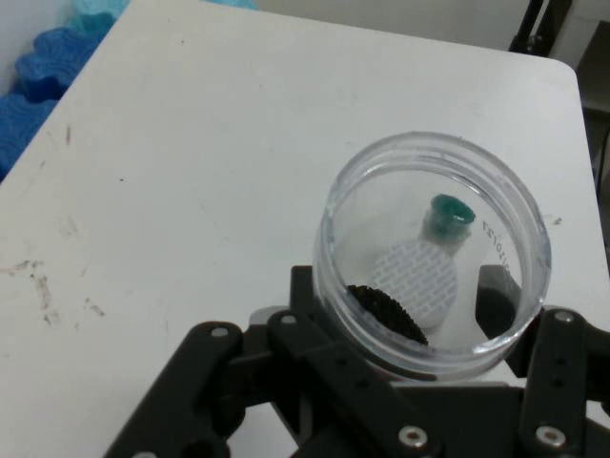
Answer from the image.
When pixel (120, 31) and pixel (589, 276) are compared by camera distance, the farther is pixel (120, 31).
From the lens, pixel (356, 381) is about 4.3 inches away.
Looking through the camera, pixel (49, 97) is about 30.8 inches away.
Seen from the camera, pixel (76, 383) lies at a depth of 17.8 inches.
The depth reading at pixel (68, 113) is 25.1 inches.
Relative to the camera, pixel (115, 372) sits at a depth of 18.1 inches.
